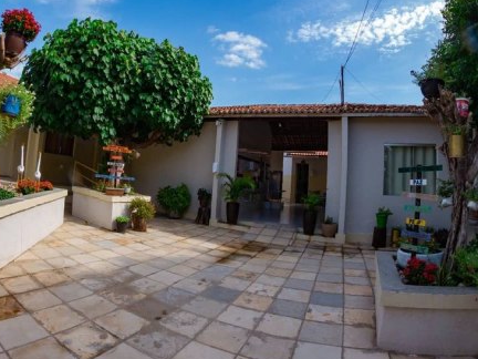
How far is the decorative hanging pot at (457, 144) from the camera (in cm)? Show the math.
Edge pixels: (456, 134), (456, 158)
Real size ≈ 28.3 cm
Apparent size = 158 − 134 = 24 px
Focal length ≈ 340 px
Depth = focal length × real size ÷ apparent size = 340 × 28.3 ÷ 24 = 400.9 cm
